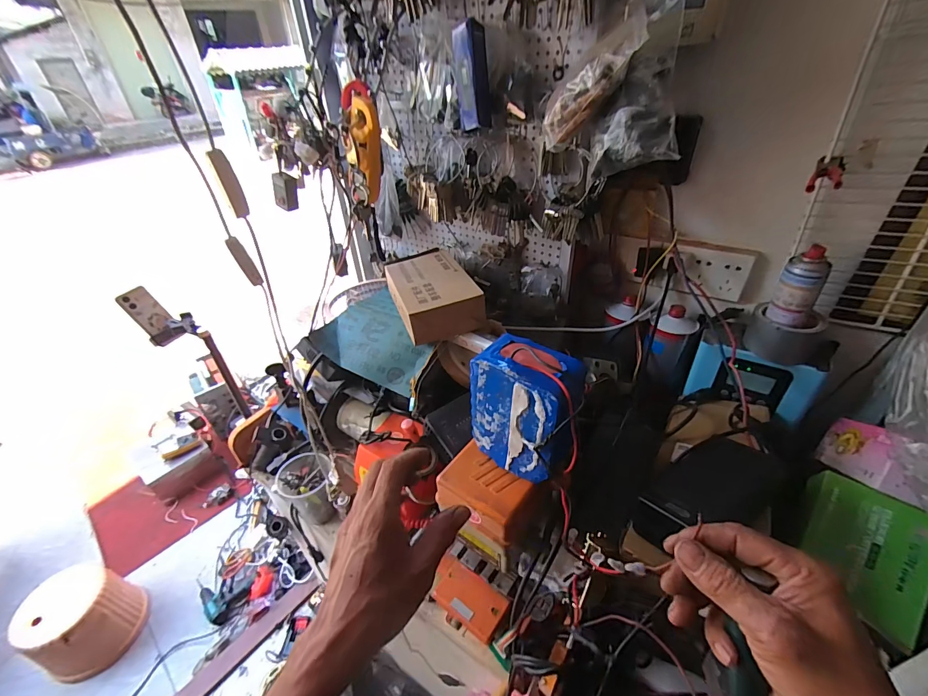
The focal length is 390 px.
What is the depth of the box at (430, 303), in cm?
72.2
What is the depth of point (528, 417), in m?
0.412
